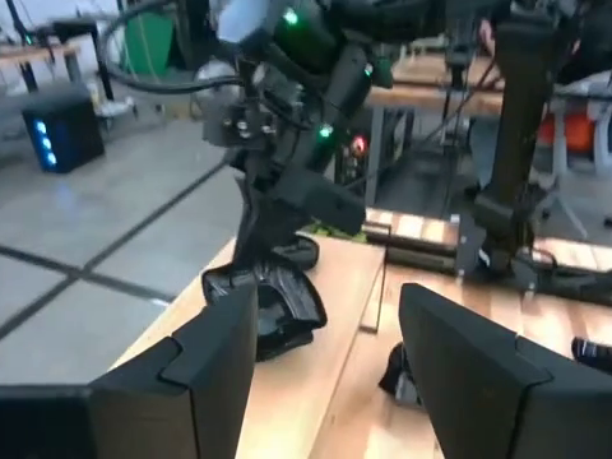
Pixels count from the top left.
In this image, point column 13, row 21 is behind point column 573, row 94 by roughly 1.45 metres.
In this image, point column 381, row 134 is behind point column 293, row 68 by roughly 1.62 metres.
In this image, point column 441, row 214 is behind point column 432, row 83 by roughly 0.38 metres.
